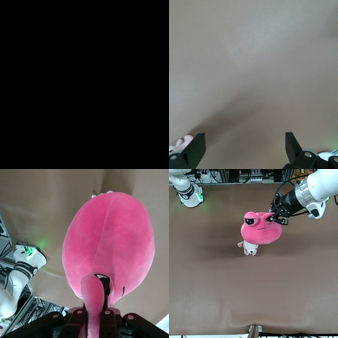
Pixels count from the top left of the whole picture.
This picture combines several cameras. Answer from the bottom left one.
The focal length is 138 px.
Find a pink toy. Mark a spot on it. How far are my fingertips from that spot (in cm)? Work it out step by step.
Where the fingertips would meet: at (96, 308), depth ~ 16.4 cm
Pink toy: at (111, 243), depth ~ 18.0 cm
Forward = object depth - fingertip depth = 18.0 - 16.4 = 1.6 cm
Right of the fingertips ~ 1.8 cm
Down from the fingertips ~ -7.8 cm
Total distance = sqrt(forward**2 + right**2 + down**2) = sqrt(1.6**2 + 1.8**2 + (-7.8)**2) = 8.2 cm
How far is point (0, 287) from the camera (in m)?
0.67
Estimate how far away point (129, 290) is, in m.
0.19
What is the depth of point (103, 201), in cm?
19.7
